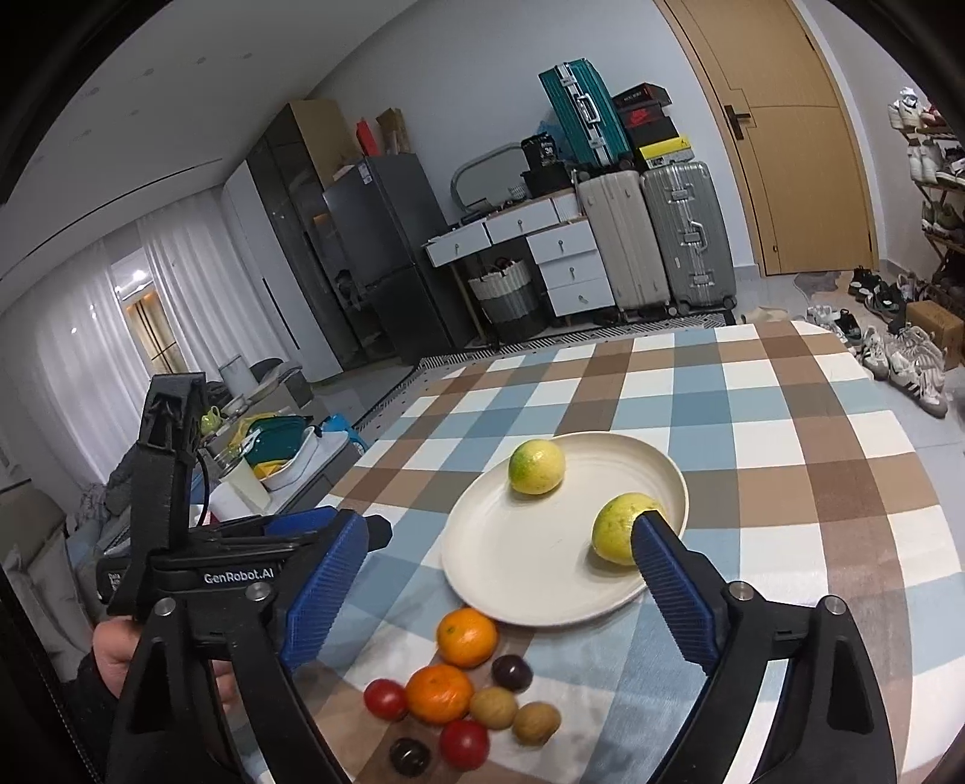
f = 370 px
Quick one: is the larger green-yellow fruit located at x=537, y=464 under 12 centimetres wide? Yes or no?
yes
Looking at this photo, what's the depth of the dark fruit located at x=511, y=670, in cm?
18.0 centimetres
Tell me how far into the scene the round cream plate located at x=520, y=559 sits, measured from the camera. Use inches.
11.0 inches
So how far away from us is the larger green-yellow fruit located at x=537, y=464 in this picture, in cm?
31.1 centimetres
